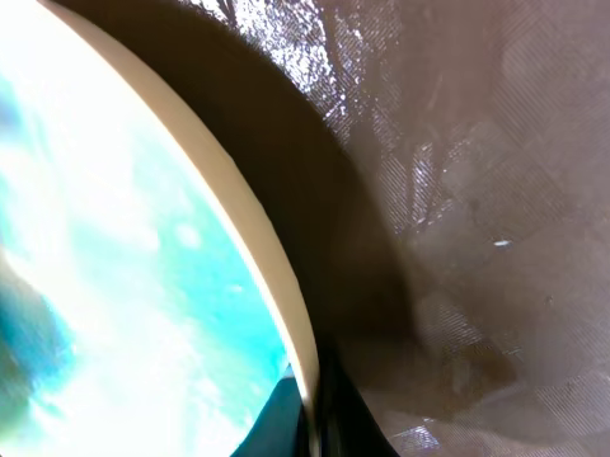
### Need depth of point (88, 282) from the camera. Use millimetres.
approximately 124 mm

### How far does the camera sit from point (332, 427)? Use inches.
approximately 2.6 in

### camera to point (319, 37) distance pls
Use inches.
approximately 2.7 in

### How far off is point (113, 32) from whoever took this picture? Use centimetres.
approximately 8.9 cm

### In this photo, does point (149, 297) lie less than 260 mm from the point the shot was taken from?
yes

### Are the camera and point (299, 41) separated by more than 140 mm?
no

